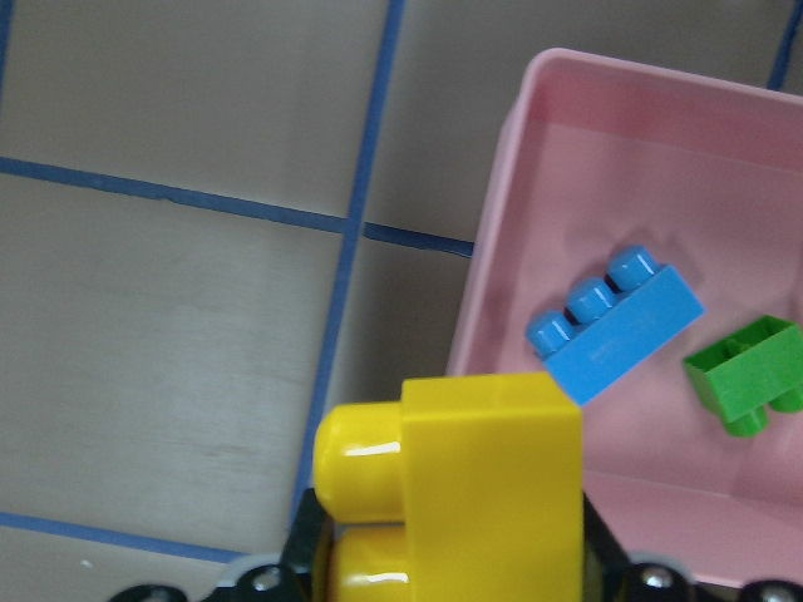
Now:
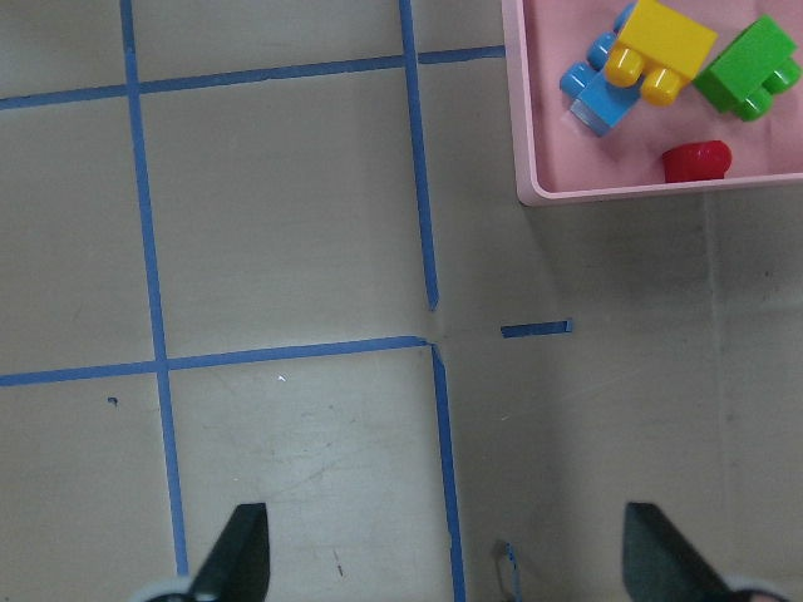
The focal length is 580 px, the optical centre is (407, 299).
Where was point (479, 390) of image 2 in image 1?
out of view
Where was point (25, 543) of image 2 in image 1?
out of view
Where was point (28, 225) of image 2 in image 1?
out of view
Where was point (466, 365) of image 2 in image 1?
out of view
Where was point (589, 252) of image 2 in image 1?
hidden
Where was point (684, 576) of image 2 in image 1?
on the gripper
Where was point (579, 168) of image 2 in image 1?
hidden
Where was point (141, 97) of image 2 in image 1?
out of view
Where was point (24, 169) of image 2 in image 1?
out of view
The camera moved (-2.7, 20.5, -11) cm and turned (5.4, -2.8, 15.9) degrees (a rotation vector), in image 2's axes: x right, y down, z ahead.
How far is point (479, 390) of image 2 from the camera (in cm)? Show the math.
Same point in image 1: out of view, so can't triangulate
Estimated depth ~ 48.3 cm
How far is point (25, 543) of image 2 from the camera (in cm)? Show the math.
Same point in image 1: out of view, so can't triangulate
Estimated depth ~ 49.4 cm
